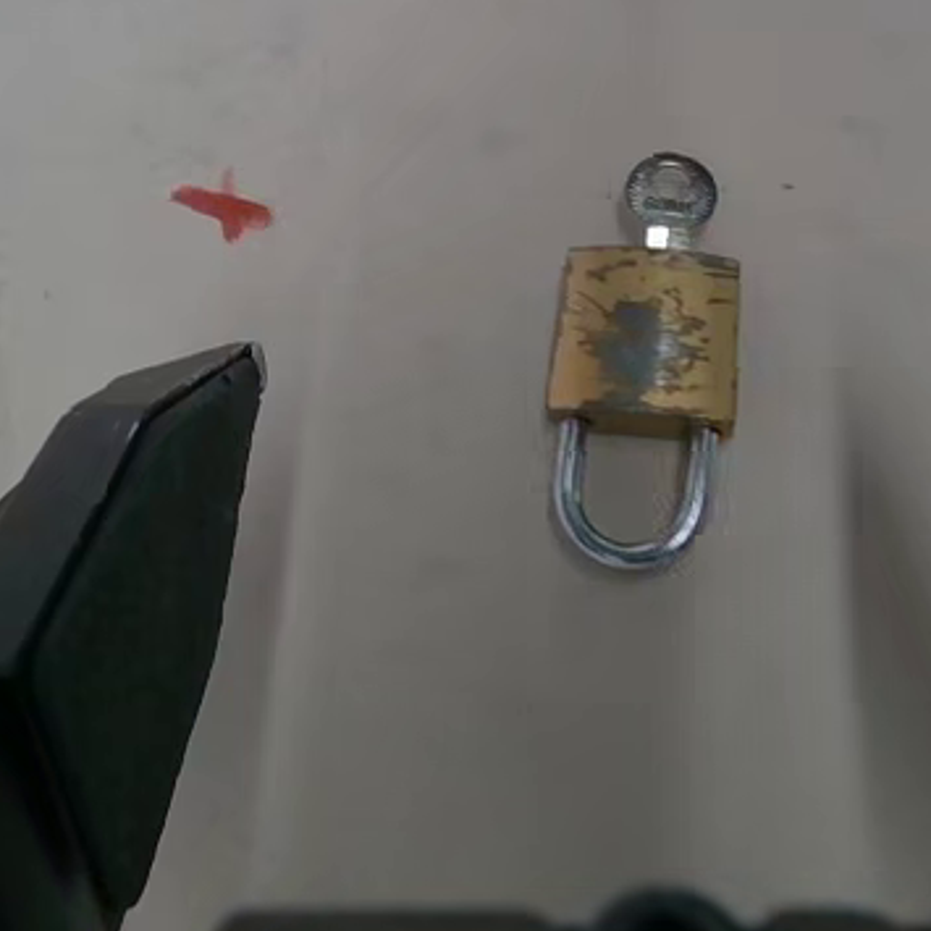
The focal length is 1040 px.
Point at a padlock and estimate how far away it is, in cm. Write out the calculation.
Location: (646, 323)
Endpoints: (553, 358), (736, 363)
Apparent size = sqrt((736 - 553)^2 + (363 - 358)^2) = 183 px
Actual size ≈ 2.2 cm
Depth = focal length * actual size / apparent size = 1040 * 2.2 / 183 = 12.5 cm
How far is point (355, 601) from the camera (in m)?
0.122
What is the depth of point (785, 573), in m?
0.120
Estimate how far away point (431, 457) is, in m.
0.129
